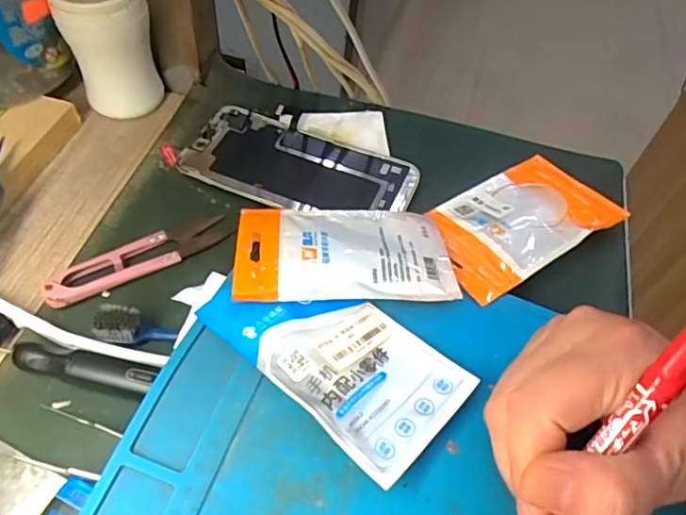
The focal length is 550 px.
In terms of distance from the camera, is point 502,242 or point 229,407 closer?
point 229,407

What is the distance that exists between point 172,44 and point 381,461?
0.972 ft

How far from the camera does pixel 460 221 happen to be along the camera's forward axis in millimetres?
332

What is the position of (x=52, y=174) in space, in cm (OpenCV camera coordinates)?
(-18.0, -5.1, 34.0)

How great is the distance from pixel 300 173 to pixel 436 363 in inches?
6.13

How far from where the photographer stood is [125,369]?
0.836 ft

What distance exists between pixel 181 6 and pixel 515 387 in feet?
0.977

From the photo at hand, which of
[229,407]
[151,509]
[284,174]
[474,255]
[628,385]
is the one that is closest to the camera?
[628,385]

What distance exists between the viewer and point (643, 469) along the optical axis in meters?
0.184

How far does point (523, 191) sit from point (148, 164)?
0.783 ft

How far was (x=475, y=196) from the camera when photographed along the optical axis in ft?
1.143

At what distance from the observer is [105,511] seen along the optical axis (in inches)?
8.59

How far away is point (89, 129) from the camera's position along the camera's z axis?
36.5 centimetres

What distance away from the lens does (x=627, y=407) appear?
187 millimetres

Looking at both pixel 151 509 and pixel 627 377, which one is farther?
pixel 151 509

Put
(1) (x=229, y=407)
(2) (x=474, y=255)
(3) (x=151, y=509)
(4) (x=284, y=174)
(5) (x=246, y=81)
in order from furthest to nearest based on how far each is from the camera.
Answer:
(5) (x=246, y=81)
(4) (x=284, y=174)
(2) (x=474, y=255)
(1) (x=229, y=407)
(3) (x=151, y=509)

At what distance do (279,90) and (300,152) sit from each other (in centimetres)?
6.9

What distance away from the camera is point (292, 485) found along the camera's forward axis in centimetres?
22.7

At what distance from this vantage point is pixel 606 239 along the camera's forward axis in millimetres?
322

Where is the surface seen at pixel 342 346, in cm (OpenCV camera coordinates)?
(0.0, 4.3, 26.4)

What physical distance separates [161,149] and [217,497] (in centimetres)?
22.1

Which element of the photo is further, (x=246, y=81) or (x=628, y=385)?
(x=246, y=81)

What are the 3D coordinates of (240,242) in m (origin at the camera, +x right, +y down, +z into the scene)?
(-0.055, -0.008, 0.297)
